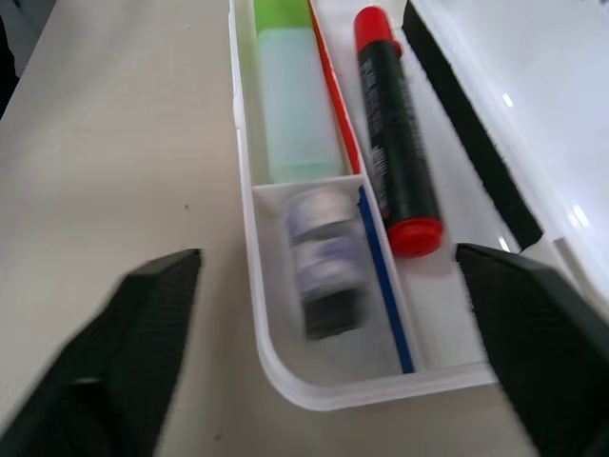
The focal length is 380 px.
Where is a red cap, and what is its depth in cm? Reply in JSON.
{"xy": [413, 237], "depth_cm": 11.8}
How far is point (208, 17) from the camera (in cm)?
19.1
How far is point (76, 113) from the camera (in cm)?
15.3
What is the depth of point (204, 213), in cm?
13.0
